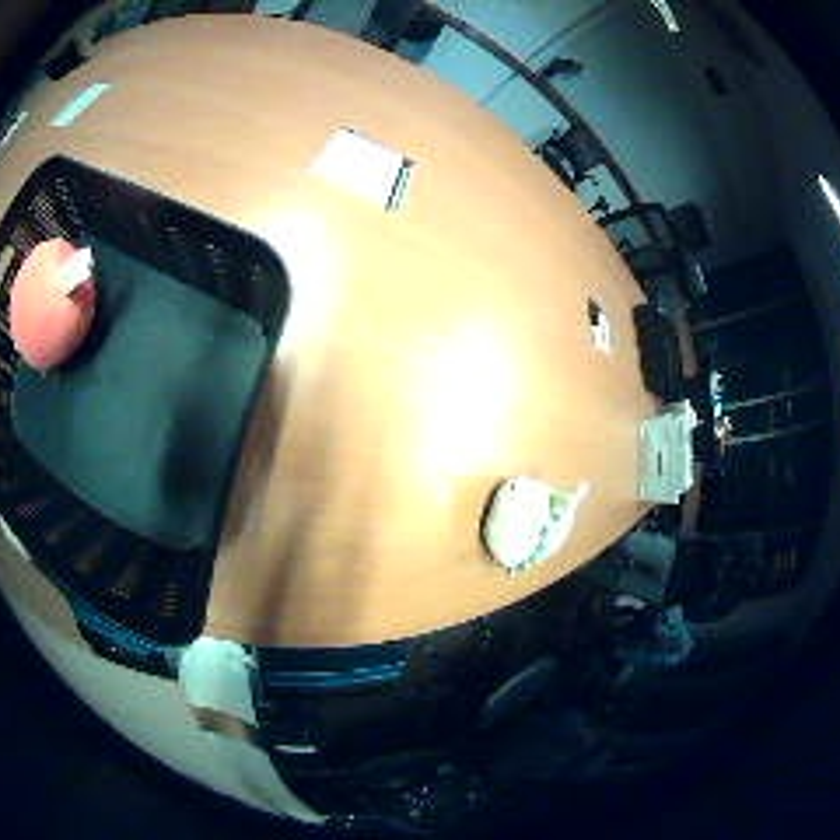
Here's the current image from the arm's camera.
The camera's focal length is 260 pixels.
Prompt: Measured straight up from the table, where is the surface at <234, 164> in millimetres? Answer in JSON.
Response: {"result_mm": 0}

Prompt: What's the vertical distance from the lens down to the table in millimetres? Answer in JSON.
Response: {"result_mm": 300}

